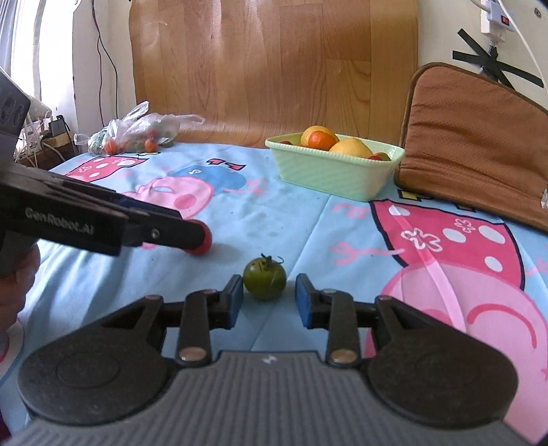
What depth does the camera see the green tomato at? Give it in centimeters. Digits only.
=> 14
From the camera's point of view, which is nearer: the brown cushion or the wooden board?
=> brown cushion
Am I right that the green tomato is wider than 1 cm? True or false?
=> true
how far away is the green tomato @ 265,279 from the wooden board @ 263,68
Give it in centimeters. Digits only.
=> 48
